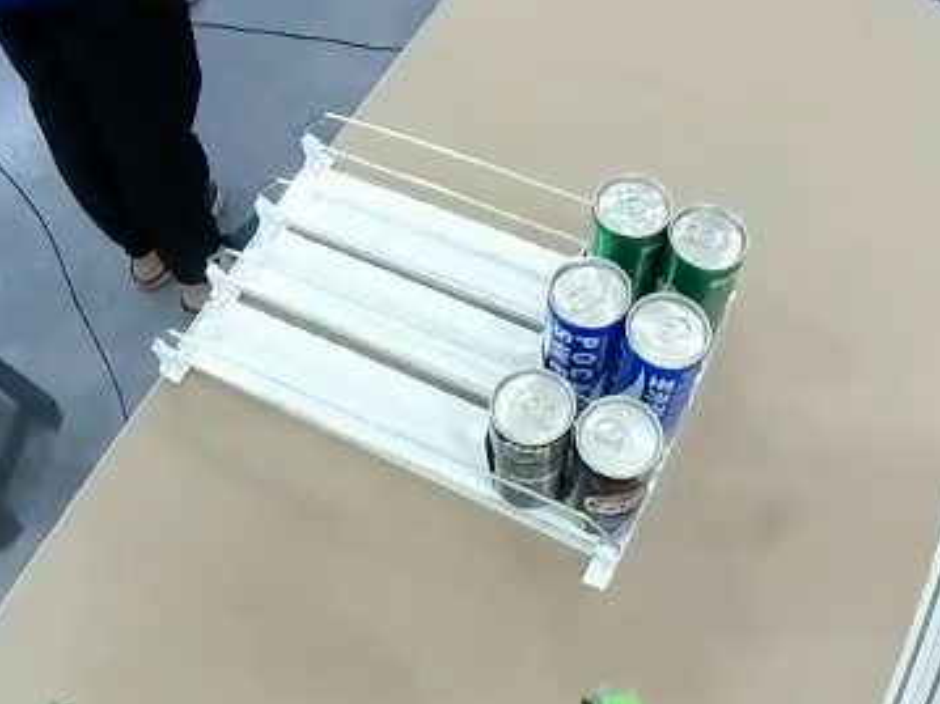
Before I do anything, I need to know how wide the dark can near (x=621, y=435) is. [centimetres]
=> Approx. 4.8 cm
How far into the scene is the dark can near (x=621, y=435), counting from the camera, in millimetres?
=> Approx. 534 mm
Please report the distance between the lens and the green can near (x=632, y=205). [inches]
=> Approx. 22.8 in
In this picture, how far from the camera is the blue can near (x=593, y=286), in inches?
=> Approx. 22.0 in
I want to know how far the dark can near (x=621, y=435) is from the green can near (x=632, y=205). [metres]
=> Approx. 0.157 m
